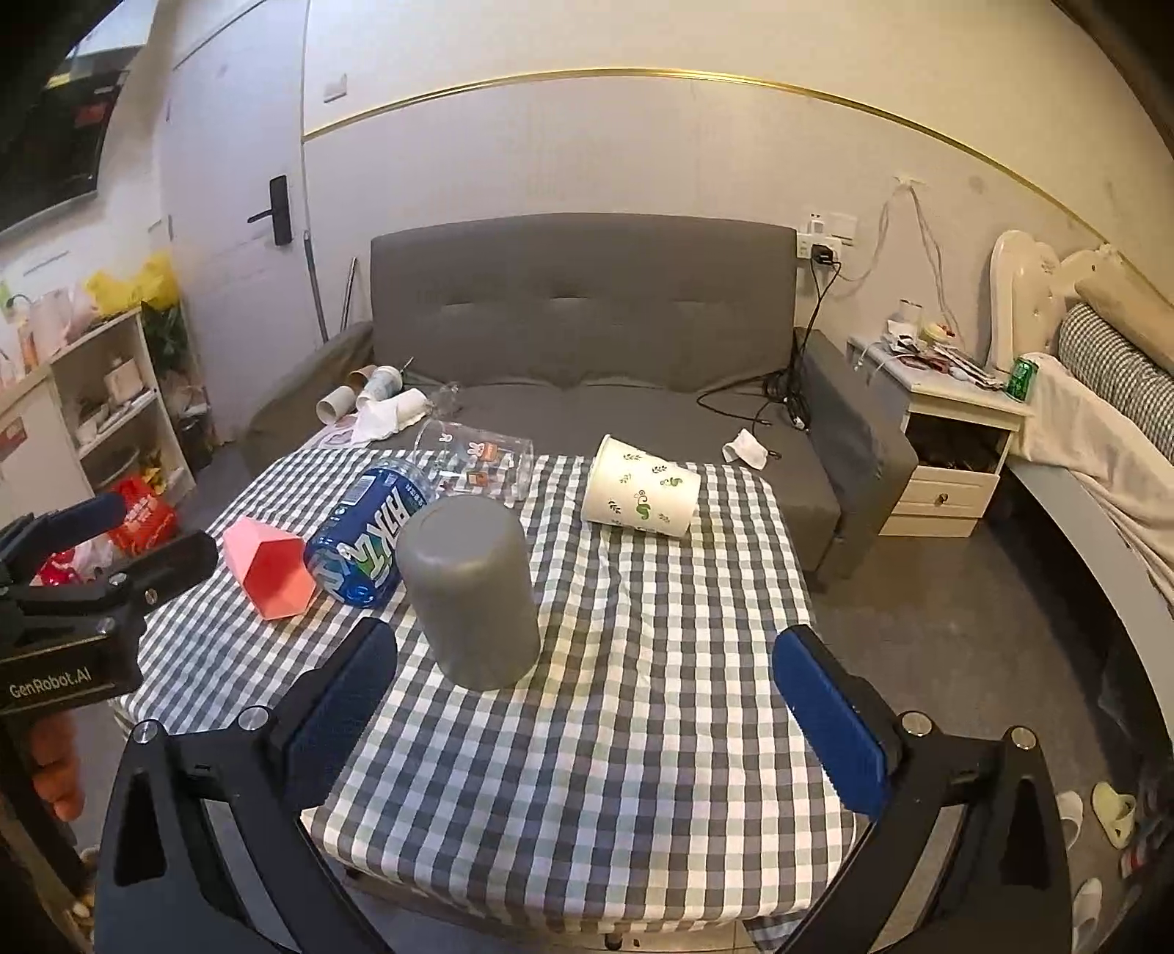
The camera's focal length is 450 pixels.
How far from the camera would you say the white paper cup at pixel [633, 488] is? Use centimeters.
33.4 centimeters
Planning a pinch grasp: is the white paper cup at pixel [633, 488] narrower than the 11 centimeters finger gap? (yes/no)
yes
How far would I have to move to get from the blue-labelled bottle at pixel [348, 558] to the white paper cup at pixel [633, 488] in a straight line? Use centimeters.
20.8 centimeters
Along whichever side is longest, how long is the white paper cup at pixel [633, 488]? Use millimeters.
84 millimeters
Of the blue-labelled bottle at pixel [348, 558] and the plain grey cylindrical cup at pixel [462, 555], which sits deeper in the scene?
the blue-labelled bottle
